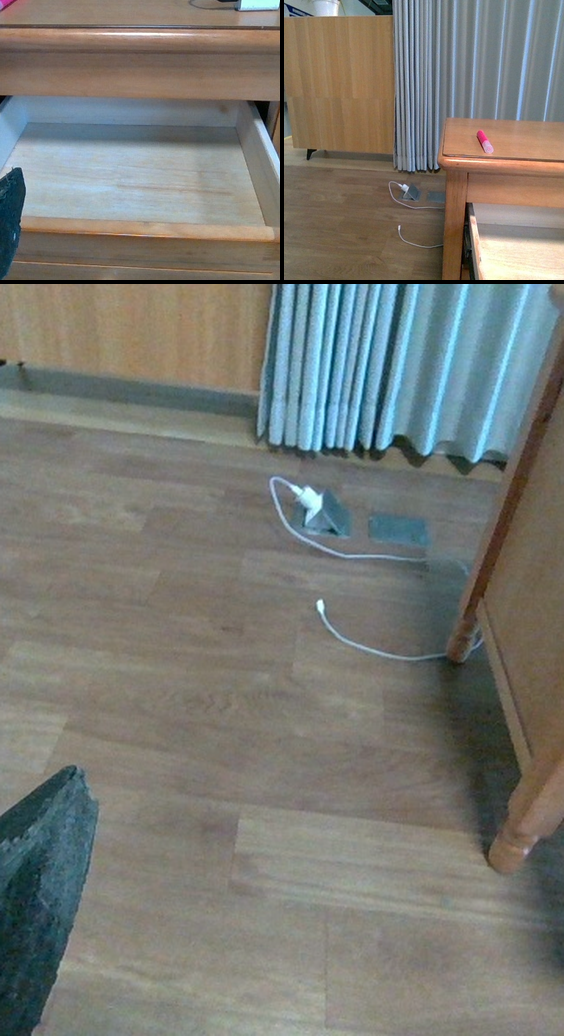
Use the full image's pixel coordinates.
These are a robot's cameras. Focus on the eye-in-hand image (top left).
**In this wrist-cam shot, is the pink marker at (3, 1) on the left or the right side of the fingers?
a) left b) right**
a

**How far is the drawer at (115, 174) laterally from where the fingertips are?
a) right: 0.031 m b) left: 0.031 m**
b

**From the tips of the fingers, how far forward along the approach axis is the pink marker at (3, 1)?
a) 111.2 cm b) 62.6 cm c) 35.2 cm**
c

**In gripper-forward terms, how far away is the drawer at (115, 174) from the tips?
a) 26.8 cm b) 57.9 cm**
a

